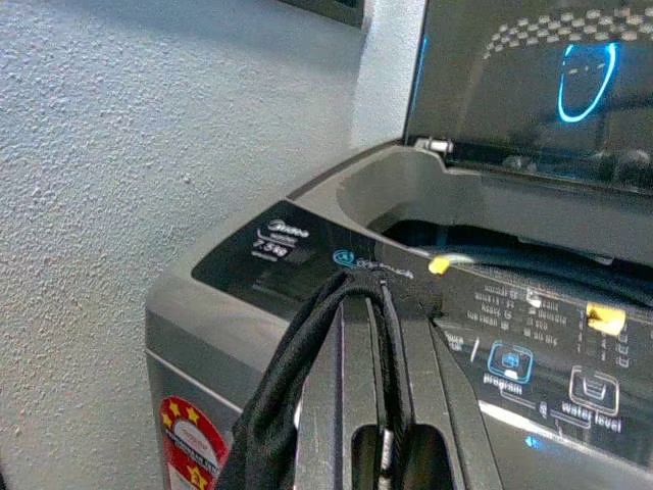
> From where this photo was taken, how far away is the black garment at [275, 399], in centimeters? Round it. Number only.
9
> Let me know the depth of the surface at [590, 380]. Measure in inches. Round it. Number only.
7
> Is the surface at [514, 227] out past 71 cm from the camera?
Nope
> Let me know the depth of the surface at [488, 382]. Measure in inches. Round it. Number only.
7
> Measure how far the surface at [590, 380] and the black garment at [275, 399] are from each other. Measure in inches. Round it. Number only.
6
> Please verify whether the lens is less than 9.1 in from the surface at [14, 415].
Nope
